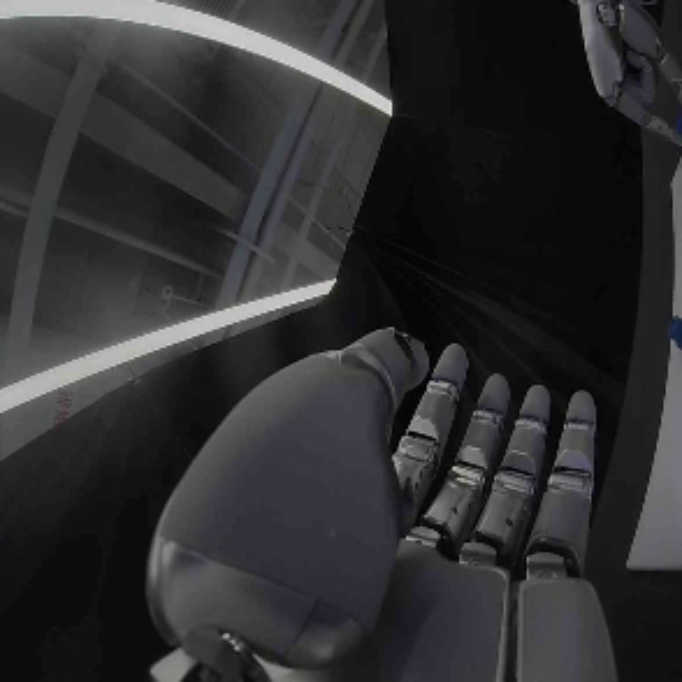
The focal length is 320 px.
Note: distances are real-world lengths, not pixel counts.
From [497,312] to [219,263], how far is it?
213.1cm

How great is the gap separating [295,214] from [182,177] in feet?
3.75

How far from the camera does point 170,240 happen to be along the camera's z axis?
204.8 cm

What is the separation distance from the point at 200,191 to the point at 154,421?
5.739ft

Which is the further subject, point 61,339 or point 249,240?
point 249,240

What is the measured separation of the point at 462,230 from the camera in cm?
118.7

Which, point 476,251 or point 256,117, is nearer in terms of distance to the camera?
point 476,251

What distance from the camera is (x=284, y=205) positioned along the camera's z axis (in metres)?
2.68

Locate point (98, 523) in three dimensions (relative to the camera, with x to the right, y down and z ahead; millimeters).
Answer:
(-469, 278, 470)

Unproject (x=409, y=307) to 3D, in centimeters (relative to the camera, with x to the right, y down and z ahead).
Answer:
(24.5, -9.7, 112.8)

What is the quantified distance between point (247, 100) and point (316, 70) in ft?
2.85

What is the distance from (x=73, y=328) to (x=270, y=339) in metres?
1.72

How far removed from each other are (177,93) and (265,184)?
3.207 feet

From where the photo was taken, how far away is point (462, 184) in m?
1.17

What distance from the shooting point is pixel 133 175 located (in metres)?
1.64

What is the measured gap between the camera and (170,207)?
1.95 meters

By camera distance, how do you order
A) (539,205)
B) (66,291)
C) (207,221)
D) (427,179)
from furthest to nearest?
(207,221)
(66,291)
(427,179)
(539,205)

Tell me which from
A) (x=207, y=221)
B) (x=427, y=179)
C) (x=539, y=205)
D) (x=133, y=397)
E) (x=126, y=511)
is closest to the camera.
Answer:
(x=126, y=511)

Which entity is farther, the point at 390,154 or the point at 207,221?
the point at 207,221

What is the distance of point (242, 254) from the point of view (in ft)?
8.52

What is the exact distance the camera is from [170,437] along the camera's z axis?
699 millimetres

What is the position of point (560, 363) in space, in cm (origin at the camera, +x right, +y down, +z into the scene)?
(69.1, 5.2, 86.4)

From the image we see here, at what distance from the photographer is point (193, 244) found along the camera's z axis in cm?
221.8
